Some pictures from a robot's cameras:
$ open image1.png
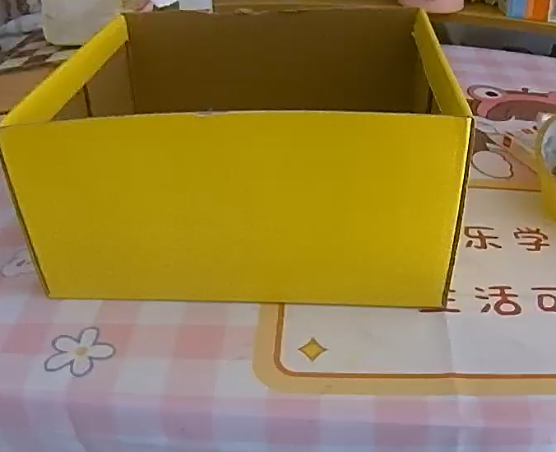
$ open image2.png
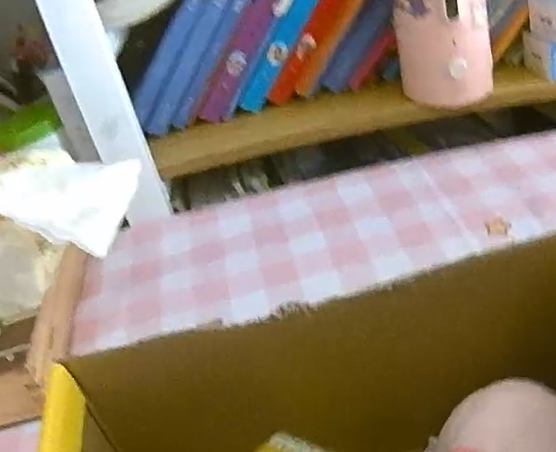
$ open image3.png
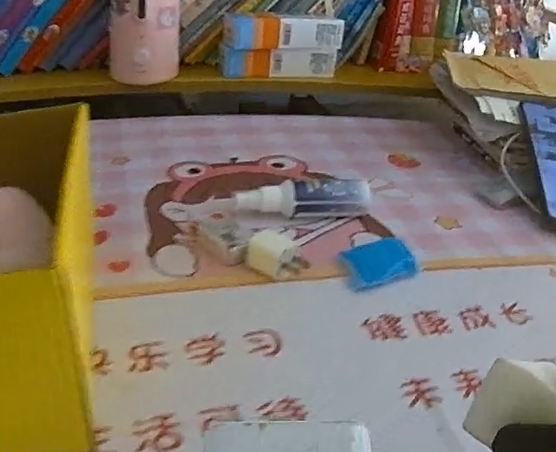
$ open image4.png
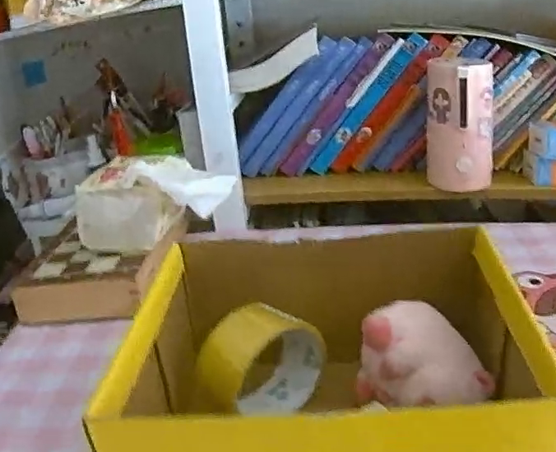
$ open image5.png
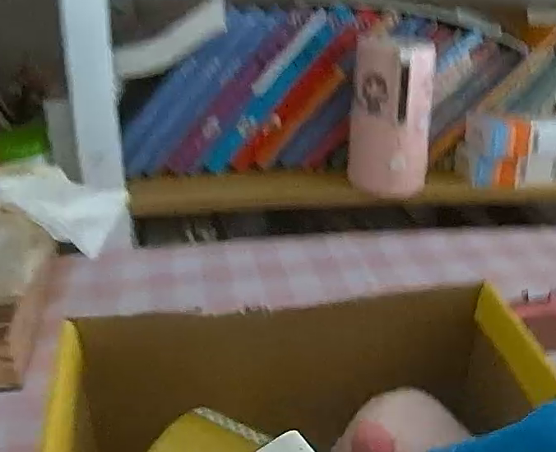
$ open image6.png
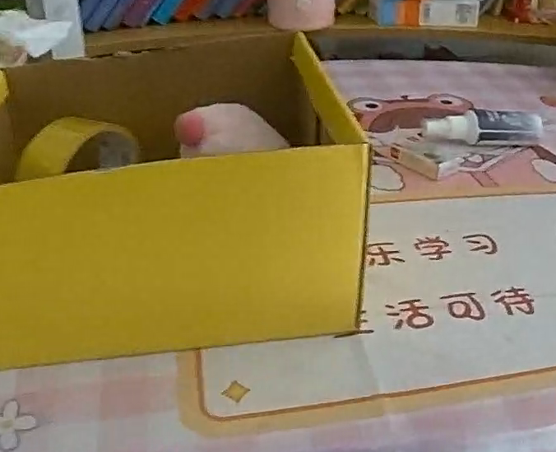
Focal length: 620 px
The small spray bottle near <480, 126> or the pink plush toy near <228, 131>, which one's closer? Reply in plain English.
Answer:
Looking at the pink plush toy near <228, 131> and the small spray bottle near <480, 126>, what sits nearer the lens is the pink plush toy.
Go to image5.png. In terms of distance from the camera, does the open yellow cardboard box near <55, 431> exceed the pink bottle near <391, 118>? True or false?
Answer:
false
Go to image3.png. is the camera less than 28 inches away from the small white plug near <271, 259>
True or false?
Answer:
true
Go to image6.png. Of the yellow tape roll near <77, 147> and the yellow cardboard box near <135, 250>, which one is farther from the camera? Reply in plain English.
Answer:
Of the yellow cardboard box near <135, 250> and the yellow tape roll near <77, 147>, the one with the larger depth is the yellow tape roll.
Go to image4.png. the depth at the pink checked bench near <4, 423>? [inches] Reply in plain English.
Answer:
Judging by eye, the pink checked bench near <4, 423> is 18.3 inches from the camera.
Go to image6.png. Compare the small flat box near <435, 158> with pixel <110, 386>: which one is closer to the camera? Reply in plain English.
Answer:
Between the small flat box near <435, 158> and pixel <110, 386>, the one more in the foreground is pixel <110, 386>.
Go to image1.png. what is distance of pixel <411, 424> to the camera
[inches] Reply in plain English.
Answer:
Pixel <411, 424> has a depth from the camera of 10.9 inches.
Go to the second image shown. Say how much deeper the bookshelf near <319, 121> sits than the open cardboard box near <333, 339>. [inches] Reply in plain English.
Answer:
Along the viewing axis, the bookshelf near <319, 121> lies beyond the open cardboard box near <333, 339> by 12.8 inches.
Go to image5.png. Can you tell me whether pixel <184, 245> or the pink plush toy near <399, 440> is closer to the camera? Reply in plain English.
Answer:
Out of pixel <184, 245> and the pink plush toy near <399, 440>, closest to the camera is the pink plush toy near <399, 440>.
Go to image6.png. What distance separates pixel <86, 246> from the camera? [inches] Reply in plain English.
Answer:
The depth of pixel <86, 246> is 11.5 inches.
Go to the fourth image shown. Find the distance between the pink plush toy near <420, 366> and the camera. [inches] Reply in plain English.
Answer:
From where the picture was taken, the pink plush toy near <420, 366> is about 15.5 inches away.
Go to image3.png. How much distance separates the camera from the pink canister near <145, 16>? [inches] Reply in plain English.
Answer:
The depth of the pink canister near <145, 16> is 26.8 inches.
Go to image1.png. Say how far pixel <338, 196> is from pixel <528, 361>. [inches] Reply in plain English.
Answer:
Pixel <338, 196> and pixel <528, 361> sit about 5.3 inches from each other.
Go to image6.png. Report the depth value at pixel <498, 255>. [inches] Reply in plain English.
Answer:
From where the picture was taken, pixel <498, 255> is about 16.3 inches away.
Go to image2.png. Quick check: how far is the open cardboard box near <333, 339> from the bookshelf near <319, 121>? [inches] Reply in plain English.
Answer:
The distance from the open cardboard box near <333, 339> to the bookshelf near <319, 121> is 14.1 inches.
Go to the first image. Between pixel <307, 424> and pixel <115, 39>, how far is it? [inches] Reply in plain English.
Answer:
Measured in 3D, the distance from pixel <115, 39> to pixel <307, 424> is 12.9 inches.
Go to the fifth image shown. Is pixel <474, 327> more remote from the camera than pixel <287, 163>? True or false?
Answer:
false
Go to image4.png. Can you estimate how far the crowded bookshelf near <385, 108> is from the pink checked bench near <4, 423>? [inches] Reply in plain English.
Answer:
The distance from the pink checked bench near <4, 423> to the crowded bookshelf near <385, 108> is 23.9 inches.
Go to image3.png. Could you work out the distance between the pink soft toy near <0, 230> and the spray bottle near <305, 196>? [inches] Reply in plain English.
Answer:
The pink soft toy near <0, 230> and the spray bottle near <305, 196> are 10.1 inches apart.
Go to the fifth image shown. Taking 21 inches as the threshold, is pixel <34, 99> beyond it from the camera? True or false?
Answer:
true
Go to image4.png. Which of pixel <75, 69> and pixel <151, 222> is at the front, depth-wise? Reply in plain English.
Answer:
Out of pixel <75, 69> and pixel <151, 222>, closest to the camera is pixel <151, 222>.
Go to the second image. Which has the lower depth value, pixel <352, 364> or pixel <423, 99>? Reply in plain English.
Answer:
Of pixel <352, 364> and pixel <423, 99>, the one in front from the camera's view is pixel <352, 364>.
